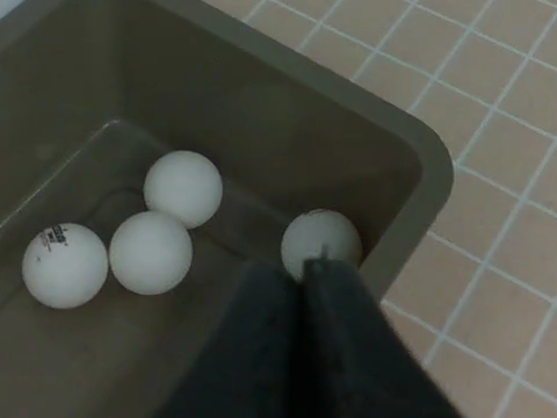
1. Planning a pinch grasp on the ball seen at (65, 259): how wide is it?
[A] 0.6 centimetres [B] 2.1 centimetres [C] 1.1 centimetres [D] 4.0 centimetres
[D] 4.0 centimetres
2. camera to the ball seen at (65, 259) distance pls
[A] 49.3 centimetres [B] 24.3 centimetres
[A] 49.3 centimetres
